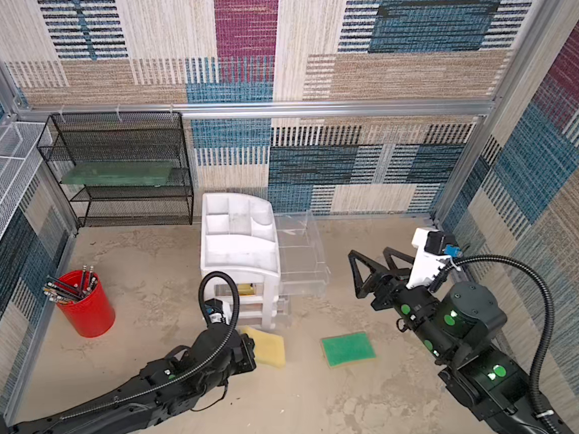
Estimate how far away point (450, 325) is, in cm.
49.4
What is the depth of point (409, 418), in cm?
84.6
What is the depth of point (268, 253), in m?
0.875
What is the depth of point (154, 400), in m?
0.539
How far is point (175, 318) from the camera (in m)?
1.010
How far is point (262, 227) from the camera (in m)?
0.926
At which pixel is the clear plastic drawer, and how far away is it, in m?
(304, 271), 0.940 m
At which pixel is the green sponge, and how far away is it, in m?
(344, 349), 0.930 m
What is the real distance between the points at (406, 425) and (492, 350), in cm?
39.1
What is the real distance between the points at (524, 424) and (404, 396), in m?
0.440
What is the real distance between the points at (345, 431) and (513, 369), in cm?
42.5
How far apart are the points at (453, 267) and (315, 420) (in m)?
0.481
